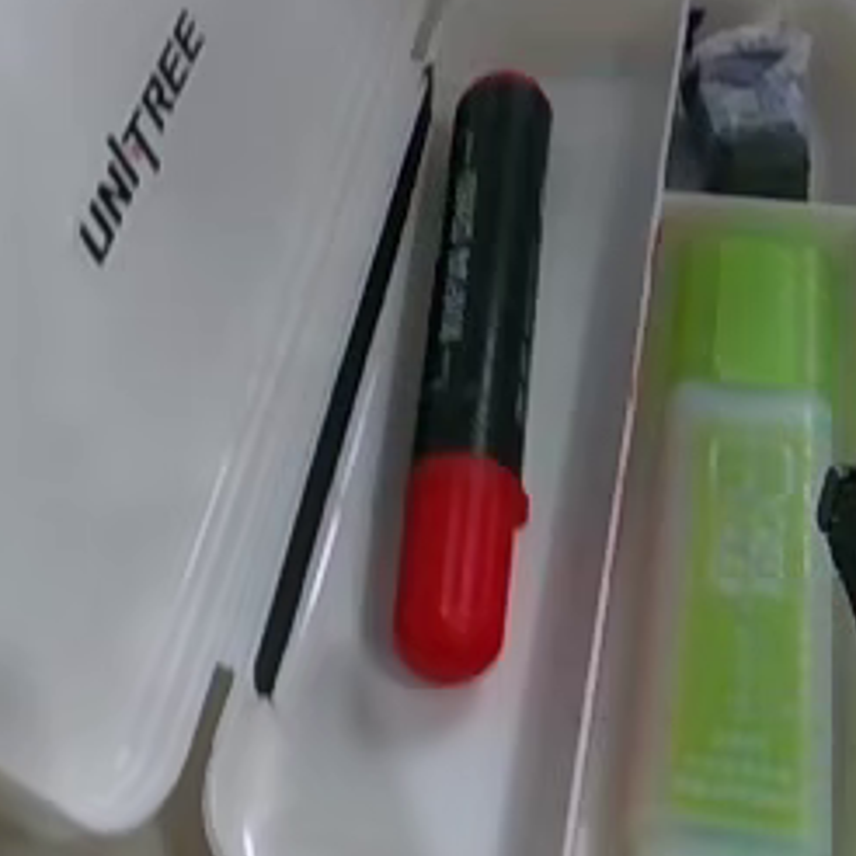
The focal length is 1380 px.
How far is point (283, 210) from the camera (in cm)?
22.3
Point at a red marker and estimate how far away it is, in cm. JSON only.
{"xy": [471, 412], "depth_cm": 21.0}
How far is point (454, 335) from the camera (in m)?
0.218
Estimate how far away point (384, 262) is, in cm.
23.9
